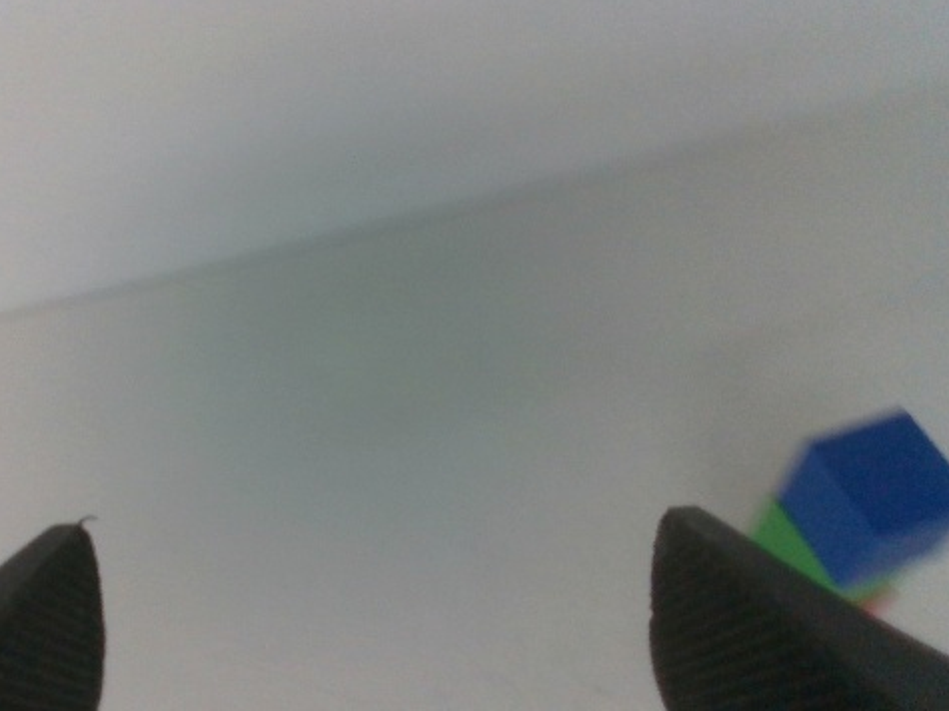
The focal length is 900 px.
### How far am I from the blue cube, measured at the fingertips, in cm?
around 34.0 cm

